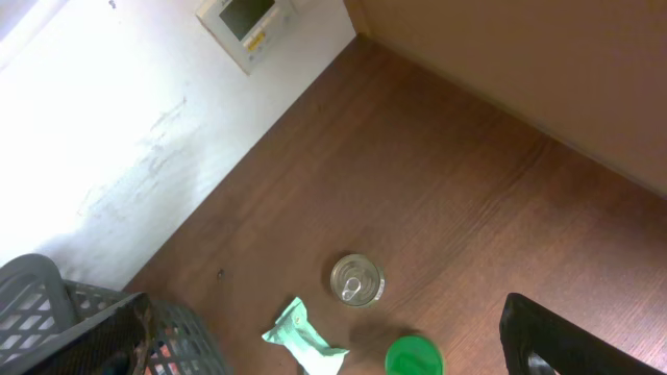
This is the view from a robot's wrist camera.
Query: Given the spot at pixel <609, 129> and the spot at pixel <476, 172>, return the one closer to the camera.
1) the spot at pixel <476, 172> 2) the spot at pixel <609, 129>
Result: 2
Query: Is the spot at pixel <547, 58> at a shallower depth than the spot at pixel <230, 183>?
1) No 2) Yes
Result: 2
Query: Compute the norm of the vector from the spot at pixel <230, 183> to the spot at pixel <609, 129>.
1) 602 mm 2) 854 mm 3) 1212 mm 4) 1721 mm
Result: 1
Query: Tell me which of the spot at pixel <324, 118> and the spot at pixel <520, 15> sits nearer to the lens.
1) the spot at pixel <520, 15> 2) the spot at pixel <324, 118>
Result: 1
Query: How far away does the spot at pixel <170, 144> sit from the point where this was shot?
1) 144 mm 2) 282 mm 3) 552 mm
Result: 3
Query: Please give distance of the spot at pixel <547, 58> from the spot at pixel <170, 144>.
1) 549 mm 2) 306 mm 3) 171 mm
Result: 1
